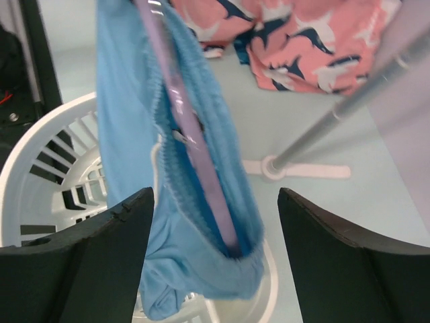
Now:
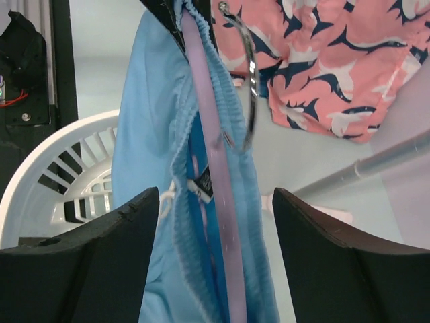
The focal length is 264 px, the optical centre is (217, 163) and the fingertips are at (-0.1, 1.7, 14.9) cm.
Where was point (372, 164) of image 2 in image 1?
[347, 103]
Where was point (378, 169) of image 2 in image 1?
[355, 109]
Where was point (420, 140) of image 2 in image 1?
[386, 67]
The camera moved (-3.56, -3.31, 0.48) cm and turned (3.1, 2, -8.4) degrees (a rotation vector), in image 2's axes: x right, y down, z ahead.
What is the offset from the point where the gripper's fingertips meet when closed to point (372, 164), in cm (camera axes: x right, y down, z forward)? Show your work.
In image 1: (347, 103)
Lens distortion: small
With the camera's turn undone = (347, 103) rotated by (-3.1, -2, 8.4) degrees = (341, 137)
Parallax in x = 341 - 372 = -31 px
Pixels from centre = 341 - 217 = 124 px
Depth = (focal length · move right - pixels from centre · move ahead) / parallax = (264 · (-3.56) - 124 · 0.48) / (-31) = (-939.84 - 59.52) / (-31) = -999.36 / (-31) = 32.2 cm
Right of the camera ≈ 19.1 cm
Down from the camera ≈ 0.2 cm
Offset = (right, down, depth) - fingertips = (19.1, 0.2, 32.2) - (-0.1, 1.7, 14.9) = (19.2, -1.5, 17.3) cm
Between the fingers? no
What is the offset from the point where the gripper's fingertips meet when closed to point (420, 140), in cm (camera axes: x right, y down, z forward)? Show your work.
In image 1: (386, 67)
Lens distortion: small
With the camera's turn undone = (386, 67) rotated by (-3.1, -2, 8.4) degrees = (382, 109)
Parallax in x = 382 - 420 = -38 px
Pixels from centre = 382 - 217 = 165 px
Depth = (focal length · move right - pixels from centre · move ahead) / parallax = (264 · (-3.56) - 165 · 0.48) / (-38) = (-939.84 - 79.2) / (-38) = -1019.04 / (-38) = 26.8 cm
Right of the camera ≈ 20.9 cm
Down from the camera ≈ -2.3 cm
Offset = (right, down, depth) - fingertips = (20.9, -2.3, 26.8) - (-0.1, 1.7, 14.9) = (21.0, -4.0, 11.9) cm
Between the fingers? no
